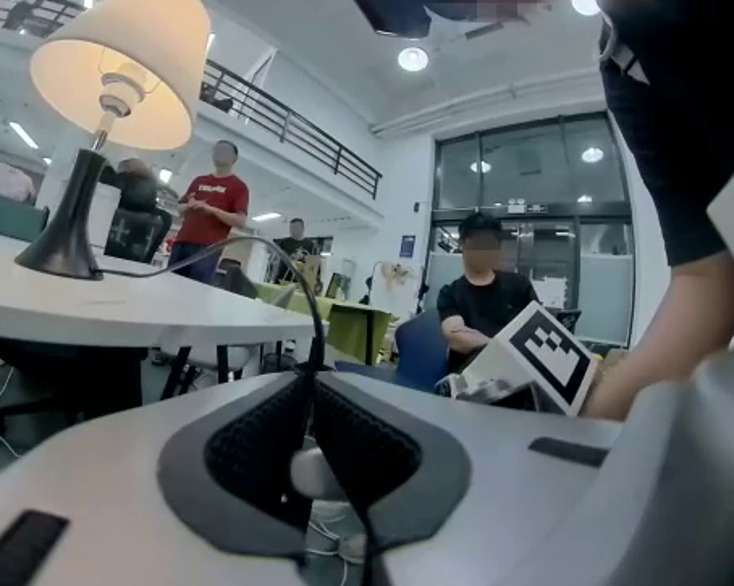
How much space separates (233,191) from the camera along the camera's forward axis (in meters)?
1.460

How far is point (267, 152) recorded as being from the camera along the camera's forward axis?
2.922m

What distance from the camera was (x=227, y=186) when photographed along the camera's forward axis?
1.435 metres

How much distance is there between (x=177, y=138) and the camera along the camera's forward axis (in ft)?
0.683

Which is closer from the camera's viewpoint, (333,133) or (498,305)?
(498,305)

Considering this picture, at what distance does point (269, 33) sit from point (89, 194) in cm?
498.0

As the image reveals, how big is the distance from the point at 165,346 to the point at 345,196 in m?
4.564

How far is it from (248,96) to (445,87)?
11.998 ft

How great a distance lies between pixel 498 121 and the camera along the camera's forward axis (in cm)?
384.8

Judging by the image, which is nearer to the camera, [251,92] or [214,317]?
[214,317]

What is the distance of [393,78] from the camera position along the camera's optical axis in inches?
148.90

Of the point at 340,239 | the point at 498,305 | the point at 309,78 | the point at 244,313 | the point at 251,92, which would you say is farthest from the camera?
the point at 340,239

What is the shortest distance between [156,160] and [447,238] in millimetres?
5339

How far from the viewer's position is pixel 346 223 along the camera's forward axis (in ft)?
17.322

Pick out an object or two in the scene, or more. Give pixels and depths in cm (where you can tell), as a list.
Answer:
- lamp [113, 62]: 8.9 cm
- white table [33, 296]

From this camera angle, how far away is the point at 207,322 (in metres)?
0.152

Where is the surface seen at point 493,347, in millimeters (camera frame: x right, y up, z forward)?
(75, -33, 144)

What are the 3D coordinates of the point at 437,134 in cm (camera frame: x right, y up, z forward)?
(161.1, 320.6, 451.6)
